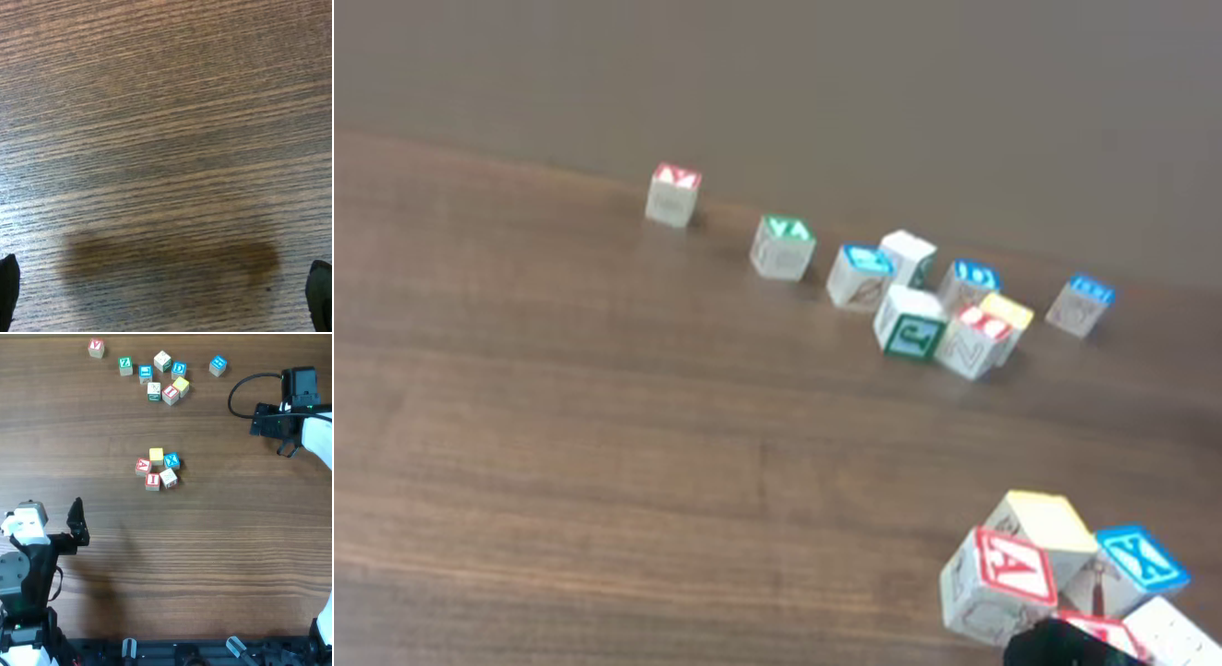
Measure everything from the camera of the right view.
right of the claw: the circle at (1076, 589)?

yep

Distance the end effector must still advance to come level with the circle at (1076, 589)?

That'd be 15.9 centimeters.

